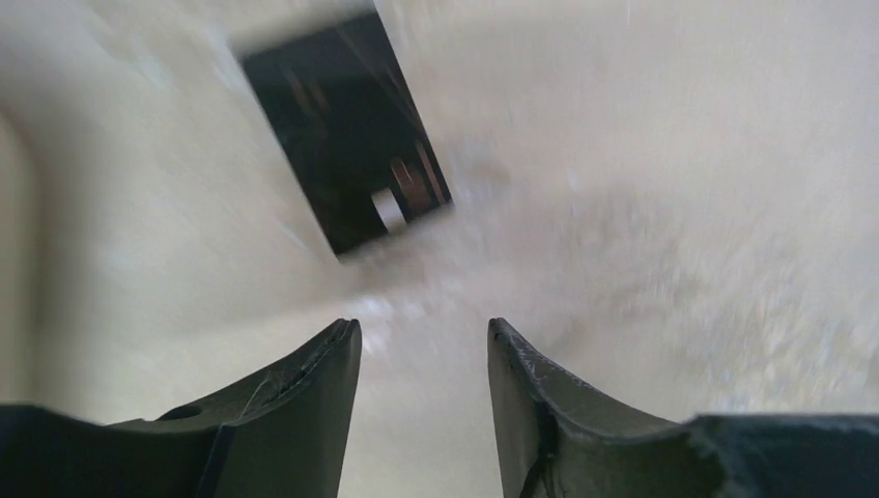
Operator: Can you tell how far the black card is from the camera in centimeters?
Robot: Its depth is about 16.3 centimetres.
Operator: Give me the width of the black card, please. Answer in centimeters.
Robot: About 5.2 centimetres, judging by the image.
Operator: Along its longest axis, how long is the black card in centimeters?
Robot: Probably 7.7 centimetres.
